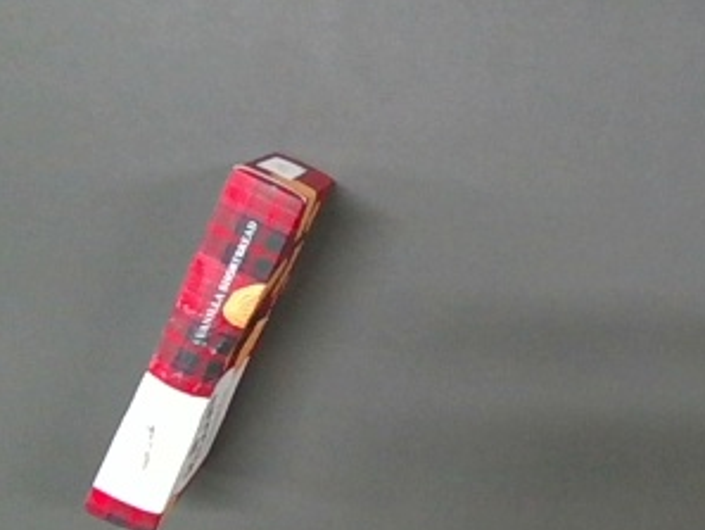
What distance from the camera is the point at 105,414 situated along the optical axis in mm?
612

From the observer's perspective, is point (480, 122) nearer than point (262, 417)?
Yes

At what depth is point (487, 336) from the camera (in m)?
0.565

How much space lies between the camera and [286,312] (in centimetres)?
60.1

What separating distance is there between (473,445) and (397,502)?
6.2 cm

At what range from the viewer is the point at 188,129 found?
1.831 ft

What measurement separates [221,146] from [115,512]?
0.735ft

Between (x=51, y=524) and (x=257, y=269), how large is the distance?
25.1 cm

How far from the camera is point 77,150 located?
0.567 meters

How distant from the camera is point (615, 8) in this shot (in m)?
0.521

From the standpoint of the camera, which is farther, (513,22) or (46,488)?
(46,488)

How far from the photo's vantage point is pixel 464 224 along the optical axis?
21.78 inches

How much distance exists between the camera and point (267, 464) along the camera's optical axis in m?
0.595

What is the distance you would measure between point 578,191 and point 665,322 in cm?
9.9

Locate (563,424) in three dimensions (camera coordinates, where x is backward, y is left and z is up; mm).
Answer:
(-571, -134, -101)

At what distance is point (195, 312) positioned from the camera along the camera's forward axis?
0.501 meters

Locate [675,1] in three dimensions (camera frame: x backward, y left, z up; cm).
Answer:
(-51.7, -18.7, 15.3)

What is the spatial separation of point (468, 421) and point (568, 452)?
67 millimetres

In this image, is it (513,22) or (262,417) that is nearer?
(513,22)

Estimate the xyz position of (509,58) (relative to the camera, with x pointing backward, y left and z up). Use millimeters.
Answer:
(-533, -92, 121)

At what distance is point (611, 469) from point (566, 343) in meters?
0.090
